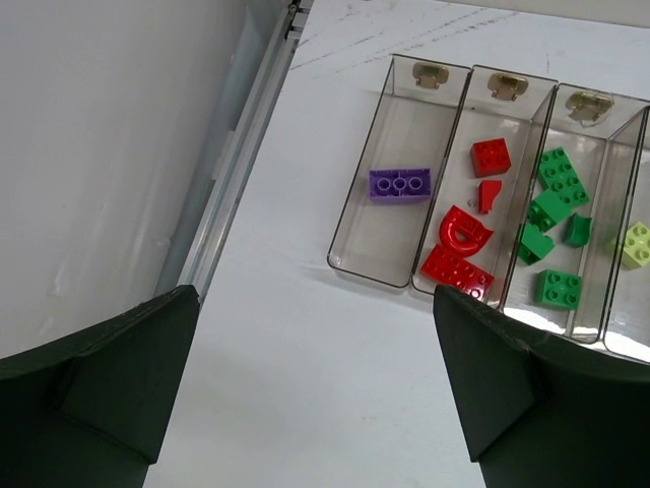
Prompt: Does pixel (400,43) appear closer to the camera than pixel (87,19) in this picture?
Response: nope

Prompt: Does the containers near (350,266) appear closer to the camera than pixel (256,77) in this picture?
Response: yep

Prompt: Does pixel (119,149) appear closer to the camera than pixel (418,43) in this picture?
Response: yep

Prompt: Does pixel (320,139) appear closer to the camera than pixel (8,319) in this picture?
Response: nope

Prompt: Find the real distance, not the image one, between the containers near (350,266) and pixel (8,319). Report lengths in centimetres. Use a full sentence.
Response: Going straight from the containers near (350,266) to pixel (8,319) covers 29.9 centimeters.

